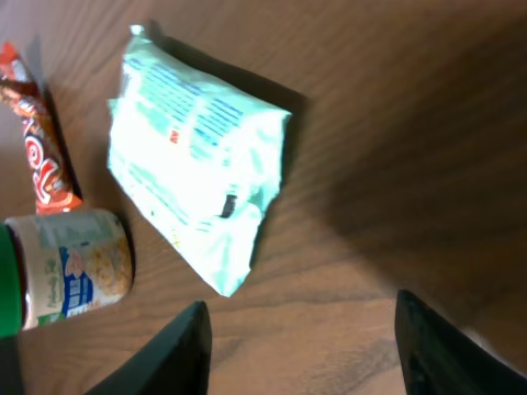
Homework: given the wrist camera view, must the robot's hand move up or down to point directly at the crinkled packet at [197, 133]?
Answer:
up
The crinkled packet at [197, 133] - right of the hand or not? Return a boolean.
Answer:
false
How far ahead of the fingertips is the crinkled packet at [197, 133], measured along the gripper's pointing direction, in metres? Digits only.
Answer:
0.060
